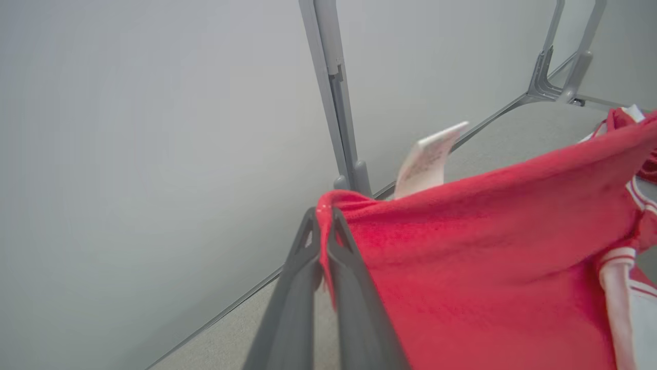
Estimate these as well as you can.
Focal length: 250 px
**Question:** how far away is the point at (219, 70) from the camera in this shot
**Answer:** Around 28.5 centimetres

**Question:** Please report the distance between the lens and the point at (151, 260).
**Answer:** Around 34.0 centimetres

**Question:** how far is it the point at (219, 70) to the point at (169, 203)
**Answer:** Around 17.5 centimetres

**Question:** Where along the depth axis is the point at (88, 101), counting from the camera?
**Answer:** Around 23.3 centimetres

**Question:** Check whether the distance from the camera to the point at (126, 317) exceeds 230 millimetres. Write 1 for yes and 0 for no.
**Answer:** 1

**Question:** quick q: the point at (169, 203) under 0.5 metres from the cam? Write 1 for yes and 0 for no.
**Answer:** 1

